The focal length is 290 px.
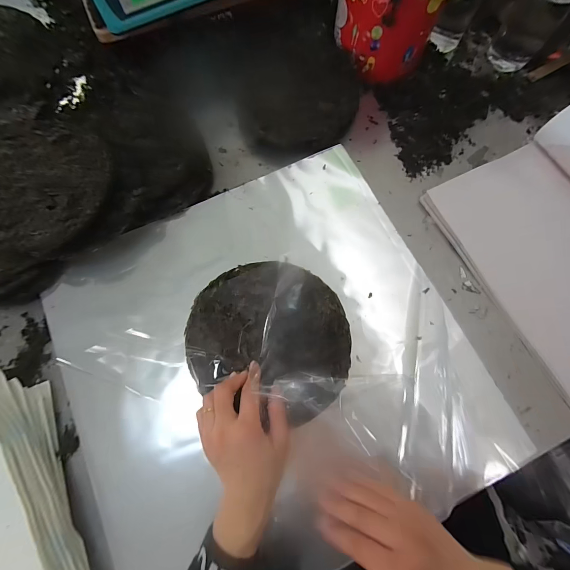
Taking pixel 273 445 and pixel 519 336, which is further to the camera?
pixel 519 336

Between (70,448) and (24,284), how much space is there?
22.5 cm

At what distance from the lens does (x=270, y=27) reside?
0.528 meters

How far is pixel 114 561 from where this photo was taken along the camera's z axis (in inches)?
13.43

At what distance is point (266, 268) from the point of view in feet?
1.261

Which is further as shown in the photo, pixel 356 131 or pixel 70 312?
pixel 356 131

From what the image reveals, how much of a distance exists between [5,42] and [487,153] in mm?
848

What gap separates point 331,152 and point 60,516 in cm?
60.4

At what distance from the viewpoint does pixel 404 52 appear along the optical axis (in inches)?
18.70

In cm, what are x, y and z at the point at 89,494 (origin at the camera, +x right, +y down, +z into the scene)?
(-23.5, 25.2, 35.6)

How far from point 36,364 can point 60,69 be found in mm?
516

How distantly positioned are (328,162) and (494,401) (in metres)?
0.413

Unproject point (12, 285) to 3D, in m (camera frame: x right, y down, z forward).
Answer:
(-0.364, 0.000, 0.394)

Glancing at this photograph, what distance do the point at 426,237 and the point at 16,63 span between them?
73.6 centimetres

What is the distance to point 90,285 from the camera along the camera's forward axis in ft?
1.503

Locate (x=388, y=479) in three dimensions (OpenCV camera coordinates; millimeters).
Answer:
(105, 198, 300)

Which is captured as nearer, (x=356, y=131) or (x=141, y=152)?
(x=141, y=152)

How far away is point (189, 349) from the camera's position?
368 mm

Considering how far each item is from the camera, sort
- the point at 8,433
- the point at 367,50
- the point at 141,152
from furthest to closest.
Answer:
the point at 367,50, the point at 141,152, the point at 8,433

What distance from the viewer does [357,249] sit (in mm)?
439

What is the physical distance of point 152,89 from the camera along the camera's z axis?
49.7 centimetres

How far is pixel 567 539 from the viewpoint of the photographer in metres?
0.618

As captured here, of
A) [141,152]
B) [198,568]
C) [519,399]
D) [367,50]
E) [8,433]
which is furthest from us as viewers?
[367,50]
